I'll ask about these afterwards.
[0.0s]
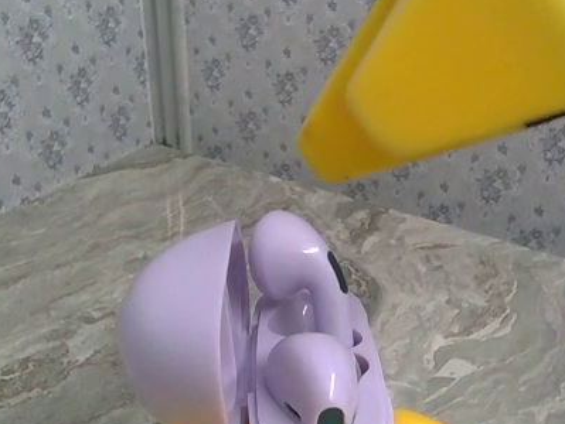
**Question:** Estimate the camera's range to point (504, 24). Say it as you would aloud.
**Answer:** six centimetres

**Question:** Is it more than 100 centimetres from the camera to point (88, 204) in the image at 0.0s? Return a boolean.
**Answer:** false

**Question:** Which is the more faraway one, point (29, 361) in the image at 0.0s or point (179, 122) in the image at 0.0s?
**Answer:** point (179, 122) in the image at 0.0s

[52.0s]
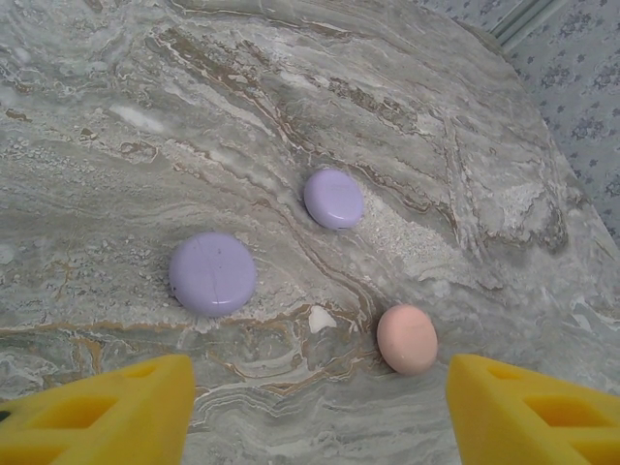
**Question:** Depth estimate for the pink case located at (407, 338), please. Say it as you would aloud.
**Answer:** twenty-seven centimetres

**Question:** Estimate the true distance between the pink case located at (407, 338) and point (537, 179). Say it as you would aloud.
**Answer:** forty centimetres

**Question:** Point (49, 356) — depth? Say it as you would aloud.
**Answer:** seventeen centimetres

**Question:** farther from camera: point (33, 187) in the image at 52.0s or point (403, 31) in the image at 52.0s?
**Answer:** point (403, 31) in the image at 52.0s

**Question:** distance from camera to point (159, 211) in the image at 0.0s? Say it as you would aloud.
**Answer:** sixty-three centimetres

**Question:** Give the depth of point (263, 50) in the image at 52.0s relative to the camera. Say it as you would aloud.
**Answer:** thirty-four centimetres

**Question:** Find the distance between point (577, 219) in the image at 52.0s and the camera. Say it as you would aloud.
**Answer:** fifty-five centimetres

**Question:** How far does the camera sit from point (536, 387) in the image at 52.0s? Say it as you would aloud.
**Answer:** seven centimetres

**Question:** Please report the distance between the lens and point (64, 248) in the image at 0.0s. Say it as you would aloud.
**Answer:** fifty-six centimetres

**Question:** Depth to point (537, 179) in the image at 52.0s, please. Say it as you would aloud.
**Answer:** fifty-three centimetres

